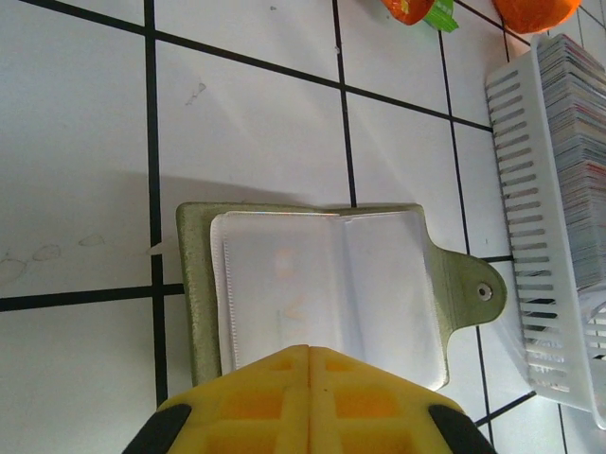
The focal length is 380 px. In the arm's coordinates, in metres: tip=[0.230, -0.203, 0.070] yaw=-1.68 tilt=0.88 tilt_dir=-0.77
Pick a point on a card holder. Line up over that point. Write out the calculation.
Card holder: at (322, 293)
Going straight down, the gripper lands at: (226, 347)
Gap right in the picture: about 0.043 m
Gap up in the picture: about 0.019 m
Picture right, in the arm's axes = (cos(yaw), sin(yaw)) = (cos(-1.68), sin(-1.68)) = (-0.109, -0.994)
Picture up, in the arm's axes = (-sin(yaw), cos(yaw)) = (0.994, -0.109)
Move = gap right * picture right + gap up * picture up = 0.043 * (-0.109, -0.994) + 0.019 * (0.994, -0.109) = (0.014, -0.045) m
Target = tip + move = (0.230, -0.203) + (0.014, -0.045) = (0.244, -0.248) m
Length of the move = sqrt(0.014^2 + (-0.045)^2) = 0.047 m
Lined up already (within 0.02 m)? 0.047 >= 0.02, so no
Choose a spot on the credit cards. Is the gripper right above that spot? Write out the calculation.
Credit cards: at (581, 142)
Going straight down, the gripper lands at: (226, 347)
Gap right in the picture: about 0.221 m
Gap up in the picture: about 0.117 m
Picture right, in the arm's axes = (cos(yaw), sin(yaw)) = (cos(-1.68), sin(-1.68)) = (-0.109, -0.994)
Picture up, in the arm's axes = (-sin(yaw), cos(yaw)) = (0.994, -0.109)
Move = gap right * picture right + gap up * picture up = 0.221 * (-0.109, -0.994) + 0.117 * (0.994, -0.109) = (0.092, -0.232) m
Target = tip + move = (0.230, -0.203) + (0.092, -0.232) = (0.322, -0.435) m
Length of the move = sqrt(0.092^2 + (-0.232)^2) = 0.250 m
Lined up (within 0.02 m)? 0.250 >= 0.02, so no
